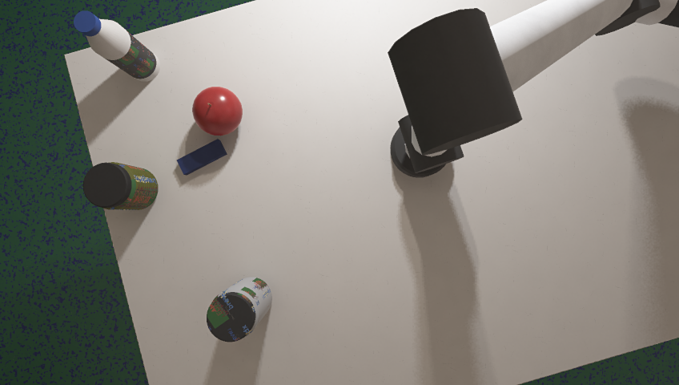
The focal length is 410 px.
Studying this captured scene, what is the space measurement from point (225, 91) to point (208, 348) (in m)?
0.430

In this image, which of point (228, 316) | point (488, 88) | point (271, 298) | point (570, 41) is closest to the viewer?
point (488, 88)

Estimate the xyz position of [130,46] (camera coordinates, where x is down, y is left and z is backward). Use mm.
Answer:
(-221, 318, -617)

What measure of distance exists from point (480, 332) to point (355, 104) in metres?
0.445

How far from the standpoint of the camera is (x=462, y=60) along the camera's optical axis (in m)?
0.271

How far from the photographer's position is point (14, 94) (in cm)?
156.2

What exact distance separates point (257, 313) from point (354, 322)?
0.190 m

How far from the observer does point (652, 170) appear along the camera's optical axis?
2.304ft

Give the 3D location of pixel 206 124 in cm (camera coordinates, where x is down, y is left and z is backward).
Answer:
(-10.8, 21.1, -64.7)

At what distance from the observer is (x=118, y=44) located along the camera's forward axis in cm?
59.4

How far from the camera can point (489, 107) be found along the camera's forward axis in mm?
269

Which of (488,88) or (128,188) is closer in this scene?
(488,88)

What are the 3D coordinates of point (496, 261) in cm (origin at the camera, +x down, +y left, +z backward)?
(11.9, -27.0, -69.6)

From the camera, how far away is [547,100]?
0.710 metres

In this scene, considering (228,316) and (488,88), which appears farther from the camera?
(228,316)

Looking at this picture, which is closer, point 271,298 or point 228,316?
point 228,316

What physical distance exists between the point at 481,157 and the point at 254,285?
0.438 meters

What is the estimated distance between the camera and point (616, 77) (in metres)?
0.711

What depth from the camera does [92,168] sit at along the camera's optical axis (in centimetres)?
60.6

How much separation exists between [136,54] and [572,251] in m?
0.788

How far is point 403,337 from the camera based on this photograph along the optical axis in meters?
0.690

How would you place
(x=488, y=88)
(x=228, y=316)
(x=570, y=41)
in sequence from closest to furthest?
(x=488, y=88) → (x=570, y=41) → (x=228, y=316)

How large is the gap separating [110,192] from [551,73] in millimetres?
751
